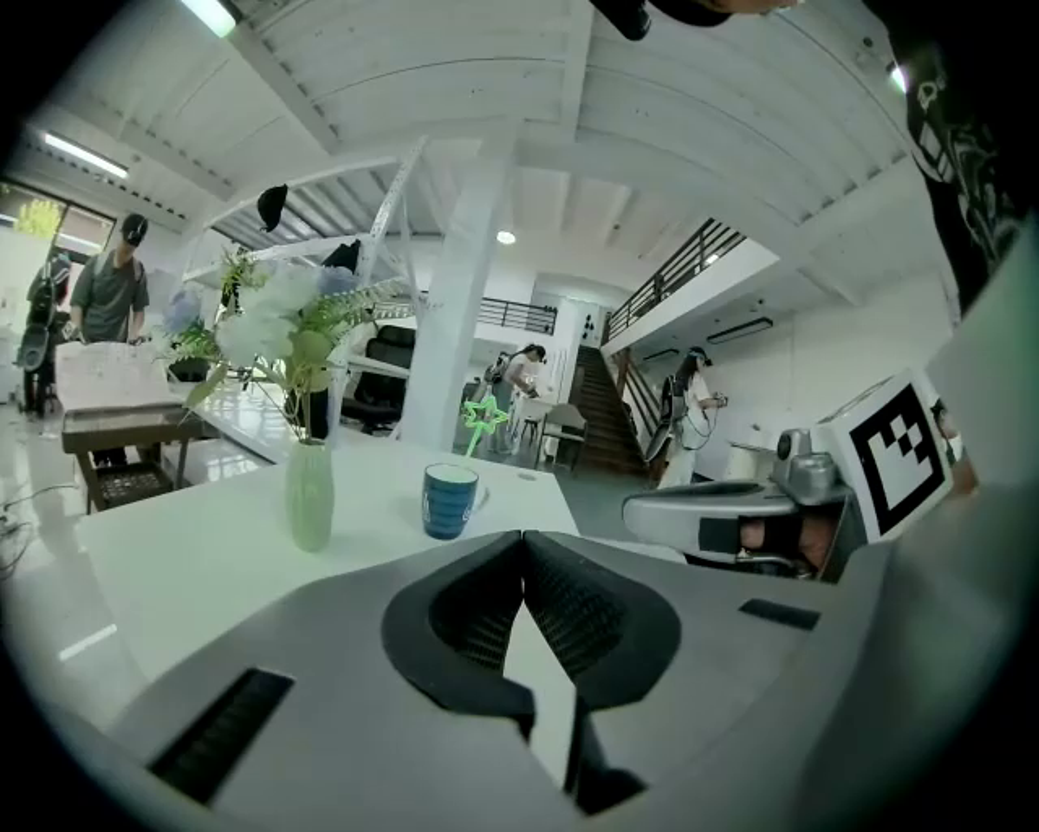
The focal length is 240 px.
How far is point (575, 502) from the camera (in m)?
2.235
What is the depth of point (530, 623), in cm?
23.1
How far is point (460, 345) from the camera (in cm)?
131.3
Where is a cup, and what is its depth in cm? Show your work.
Location: (448, 486)
Edge pixels: (423, 499), (473, 504)
Apparent span = √((473 - 423)² + (504 - 499)²) = 50 px
Physical span ≈ 7.6 cm
Distance = focal length · physical span / apparent span = 240 · 7.6 / 50 = 36.5 cm
